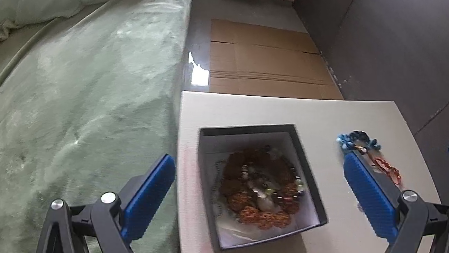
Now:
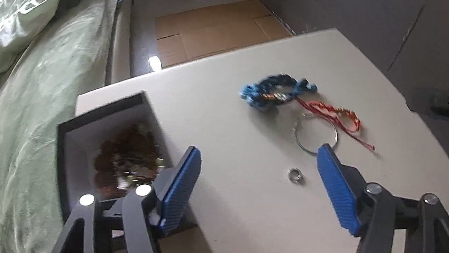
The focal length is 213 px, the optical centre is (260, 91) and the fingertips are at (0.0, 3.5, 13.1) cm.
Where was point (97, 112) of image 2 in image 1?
[246, 129]
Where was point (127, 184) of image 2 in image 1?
[264, 195]
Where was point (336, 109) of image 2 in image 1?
[389, 166]
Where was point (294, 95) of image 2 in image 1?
[367, 149]
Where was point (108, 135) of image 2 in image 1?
[239, 147]
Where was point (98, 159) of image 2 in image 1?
[227, 166]
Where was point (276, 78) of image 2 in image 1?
[359, 133]
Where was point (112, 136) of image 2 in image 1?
[244, 149]
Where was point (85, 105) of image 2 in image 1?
[192, 105]
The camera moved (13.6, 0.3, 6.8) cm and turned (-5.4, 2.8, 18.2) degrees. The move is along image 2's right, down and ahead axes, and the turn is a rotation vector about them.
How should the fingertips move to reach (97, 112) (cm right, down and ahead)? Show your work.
Same point in image 1: (246, 129)
Lens distortion: too large to triangulate
Depth ≈ 15.5 cm
Right of the camera ≈ -15.1 cm
Down from the camera ≈ 1.9 cm
From the fingertips = (right, down, depth) − fingertips = (-15.1, 1.9, 15.5) − (0.0, 3.5, 13.1) = (-15.1, -1.6, 2.4) cm
Between the fingers? no
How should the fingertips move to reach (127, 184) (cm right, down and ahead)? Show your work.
Same point in image 1: (264, 195)
Lens distortion: too large to triangulate
Depth ≈ 14.1 cm
Right of the camera ≈ -11.2 cm
Down from the camera ≈ 7.8 cm
From the fingertips = (right, down, depth) − fingertips = (-11.2, 7.8, 14.1) − (0.0, 3.5, 13.1) = (-11.2, 4.3, 1.0) cm
Between the fingers? no
